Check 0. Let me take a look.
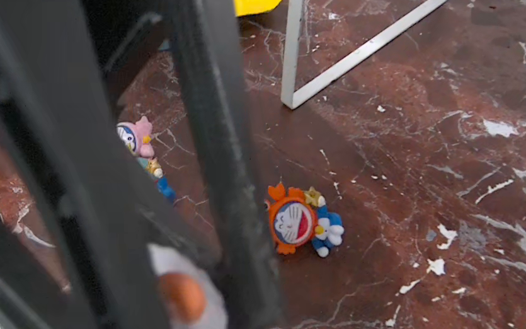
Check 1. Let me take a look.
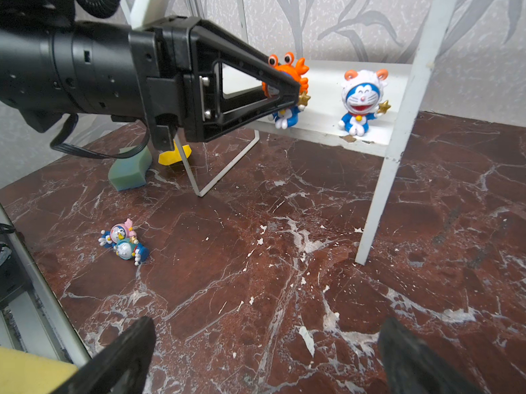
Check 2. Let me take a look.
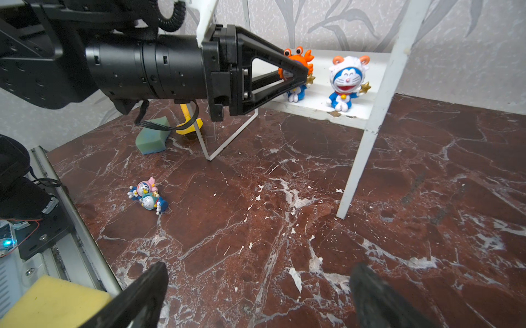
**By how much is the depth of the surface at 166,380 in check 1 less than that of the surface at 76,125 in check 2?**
369 mm

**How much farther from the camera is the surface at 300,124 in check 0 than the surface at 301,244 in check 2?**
81 mm

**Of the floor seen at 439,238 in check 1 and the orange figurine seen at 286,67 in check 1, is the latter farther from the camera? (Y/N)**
N

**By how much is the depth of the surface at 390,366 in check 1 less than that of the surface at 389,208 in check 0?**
218 mm

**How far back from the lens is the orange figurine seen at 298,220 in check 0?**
around 264 mm

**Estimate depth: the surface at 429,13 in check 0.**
around 439 mm

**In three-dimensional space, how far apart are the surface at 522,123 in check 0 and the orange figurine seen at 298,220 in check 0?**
around 195 mm

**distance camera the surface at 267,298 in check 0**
around 79 mm

